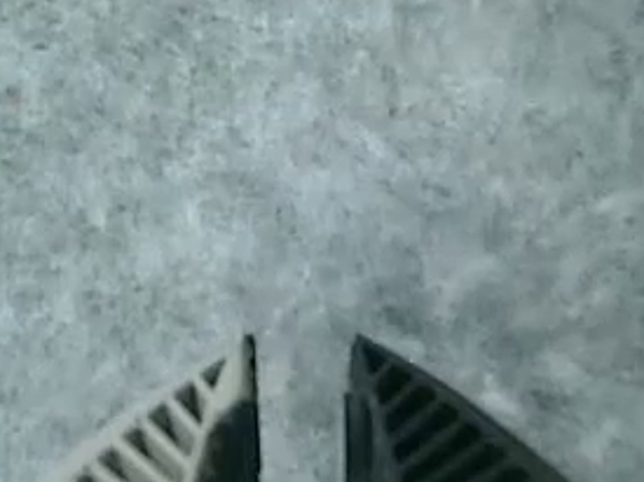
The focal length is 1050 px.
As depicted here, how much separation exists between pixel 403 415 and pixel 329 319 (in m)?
0.036

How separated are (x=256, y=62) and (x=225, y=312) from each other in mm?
37

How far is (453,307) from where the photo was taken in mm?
151

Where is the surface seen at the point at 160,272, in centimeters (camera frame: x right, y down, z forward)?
(-2.3, 0.5, 15.3)

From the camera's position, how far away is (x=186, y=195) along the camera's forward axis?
0.153 meters

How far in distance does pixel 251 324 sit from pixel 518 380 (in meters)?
0.039

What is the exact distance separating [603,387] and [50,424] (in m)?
0.080

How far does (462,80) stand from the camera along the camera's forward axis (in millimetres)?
156

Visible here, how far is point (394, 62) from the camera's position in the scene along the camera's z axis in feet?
0.509

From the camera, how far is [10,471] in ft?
0.504

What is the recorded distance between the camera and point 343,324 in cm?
15.2

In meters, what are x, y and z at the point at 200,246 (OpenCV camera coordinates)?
(-0.018, 0.001, 0.153)

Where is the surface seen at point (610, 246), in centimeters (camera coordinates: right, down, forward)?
(4.2, 0.1, 15.3)

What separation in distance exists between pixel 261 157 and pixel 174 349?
1.20 inches

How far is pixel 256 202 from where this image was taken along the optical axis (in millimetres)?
153

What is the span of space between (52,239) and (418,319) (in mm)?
54

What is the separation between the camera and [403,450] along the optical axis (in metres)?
0.112

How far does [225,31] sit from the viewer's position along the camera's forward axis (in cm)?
15.7
